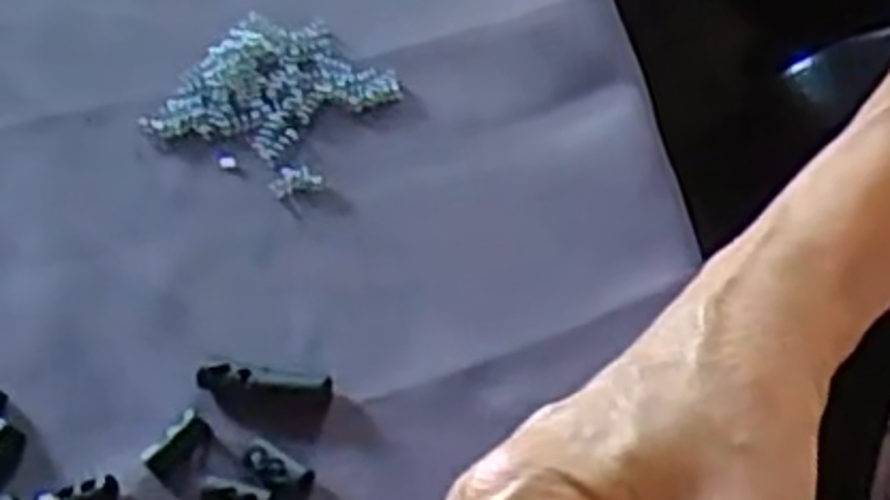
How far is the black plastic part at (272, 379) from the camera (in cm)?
34.8
